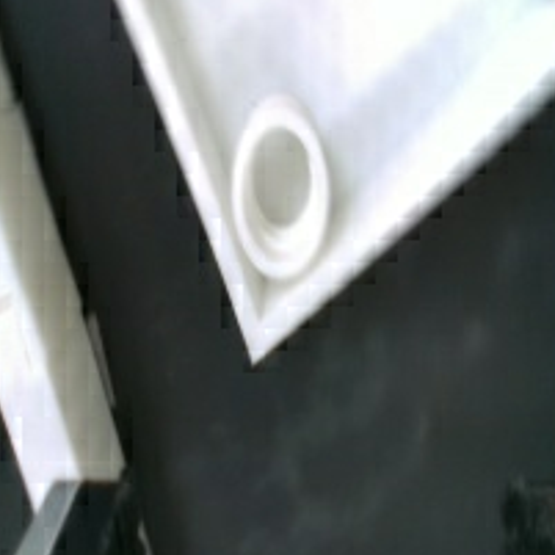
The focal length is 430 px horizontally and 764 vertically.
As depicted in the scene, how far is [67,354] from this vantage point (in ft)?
0.55

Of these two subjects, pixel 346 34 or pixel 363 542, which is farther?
pixel 363 542

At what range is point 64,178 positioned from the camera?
0.565 ft

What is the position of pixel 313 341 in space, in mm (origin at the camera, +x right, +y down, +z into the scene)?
(15, 15, 185)

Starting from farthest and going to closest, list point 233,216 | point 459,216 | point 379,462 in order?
point 379,462 → point 459,216 → point 233,216

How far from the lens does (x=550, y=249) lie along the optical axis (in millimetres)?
178

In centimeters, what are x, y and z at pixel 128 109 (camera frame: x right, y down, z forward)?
(-5.6, -3.6, 16.8)

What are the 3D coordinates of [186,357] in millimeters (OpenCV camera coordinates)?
(-39, 19, 186)

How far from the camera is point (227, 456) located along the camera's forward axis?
0.639 ft

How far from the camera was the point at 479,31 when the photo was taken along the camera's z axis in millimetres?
159

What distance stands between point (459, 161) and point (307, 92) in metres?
0.06

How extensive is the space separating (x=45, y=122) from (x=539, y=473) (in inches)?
8.89

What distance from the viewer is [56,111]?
0.17 m

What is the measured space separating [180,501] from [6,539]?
0.08 meters

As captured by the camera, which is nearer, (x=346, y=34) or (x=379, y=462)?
(x=346, y=34)

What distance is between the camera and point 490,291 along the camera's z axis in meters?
0.18

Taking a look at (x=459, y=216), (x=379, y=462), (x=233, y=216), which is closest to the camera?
(x=233, y=216)

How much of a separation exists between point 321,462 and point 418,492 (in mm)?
46

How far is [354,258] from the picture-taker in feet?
0.48

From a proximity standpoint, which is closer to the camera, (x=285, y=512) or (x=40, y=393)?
(x=40, y=393)

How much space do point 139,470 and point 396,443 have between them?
4.51 inches

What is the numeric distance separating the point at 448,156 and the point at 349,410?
0.254 ft

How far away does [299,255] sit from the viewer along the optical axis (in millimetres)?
147
